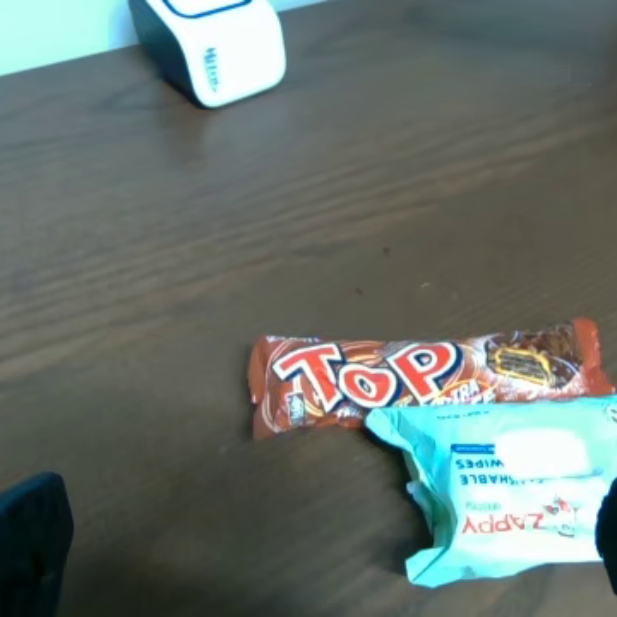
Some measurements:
[INFO] gripper centering move for the white barcode scanner: Left: 89 millimetres, up: 71 millimetres.
[INFO] distance, fingertips to the green wipes pack at (516, 463): 137 millimetres.
[INFO] fingertip plane to the red Top chocolate bar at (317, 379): 146 millimetres.
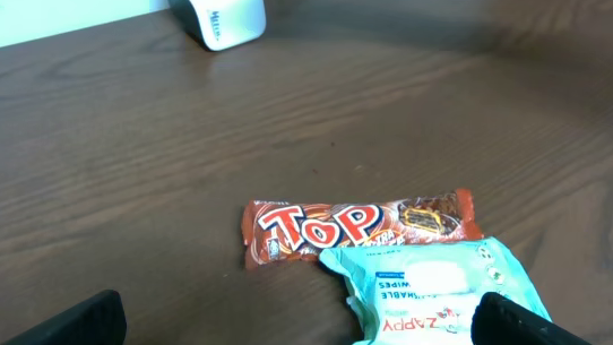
[INFO] gripper centering move for the white barcode scanner: Left: 89 millimetres, up: 71 millimetres.
[INFO] distance, fingertips to the green wipes pack: 137 millimetres.
[INFO] fingertip plane to the white barcode scanner: 387 millimetres.
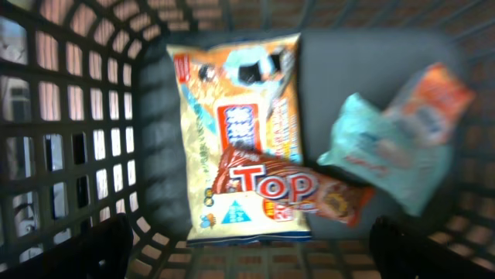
[INFO] gripper centering move for the yellow snack bag at (236, 77): Left: 13 millimetres, up: 18 millimetres.
[INFO] distance, fingertips to the green wipes pack: 209 millimetres.
[INFO] fingertip plane to the yellow snack bag at (236, 77): 179 millimetres.
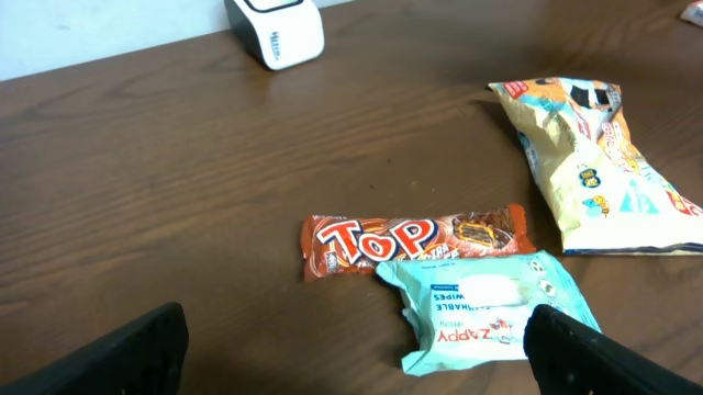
[INFO] gripper centering move for the white barcode scanner: Left: 89 millimetres, up: 71 millimetres.
[INFO] distance, fingertips to the green wipes pack: 137 millimetres.
[INFO] fingertip plane to the white barcode scanner: 388 millimetres.
